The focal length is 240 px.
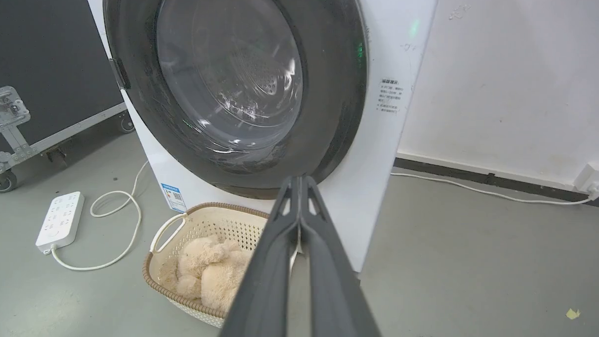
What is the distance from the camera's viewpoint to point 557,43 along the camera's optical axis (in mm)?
628

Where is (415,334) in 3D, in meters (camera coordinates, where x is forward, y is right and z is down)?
(0.522, 0.251, 0.362)

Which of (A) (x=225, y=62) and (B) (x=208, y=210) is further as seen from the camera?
(B) (x=208, y=210)

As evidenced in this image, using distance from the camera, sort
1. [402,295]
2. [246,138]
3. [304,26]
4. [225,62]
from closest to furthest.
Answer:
[304,26], [225,62], [246,138], [402,295]

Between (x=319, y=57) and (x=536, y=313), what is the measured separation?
2.472 feet

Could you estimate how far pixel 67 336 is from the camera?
495mm

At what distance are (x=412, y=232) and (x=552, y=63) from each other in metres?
0.61

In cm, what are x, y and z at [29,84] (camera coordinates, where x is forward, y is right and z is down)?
(79.4, -96.4, -30.0)

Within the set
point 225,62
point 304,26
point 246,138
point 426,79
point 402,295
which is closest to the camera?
point 304,26

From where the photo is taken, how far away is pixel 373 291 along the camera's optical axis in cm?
59.7

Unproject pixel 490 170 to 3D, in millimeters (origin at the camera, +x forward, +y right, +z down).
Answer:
(872, 686, 6)

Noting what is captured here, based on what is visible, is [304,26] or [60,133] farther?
[60,133]

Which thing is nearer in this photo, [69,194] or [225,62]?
[225,62]

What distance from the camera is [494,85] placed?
0.73 meters

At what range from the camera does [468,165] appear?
2.923 feet

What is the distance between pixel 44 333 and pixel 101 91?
3.143 feet

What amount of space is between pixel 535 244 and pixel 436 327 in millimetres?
442

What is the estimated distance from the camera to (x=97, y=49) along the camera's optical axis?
985 millimetres

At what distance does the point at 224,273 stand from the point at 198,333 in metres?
0.15

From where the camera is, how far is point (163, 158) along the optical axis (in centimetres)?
62.5

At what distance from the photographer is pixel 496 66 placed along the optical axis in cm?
70.6

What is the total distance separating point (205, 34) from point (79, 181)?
3.061 feet

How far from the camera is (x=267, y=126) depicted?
0.49 metres
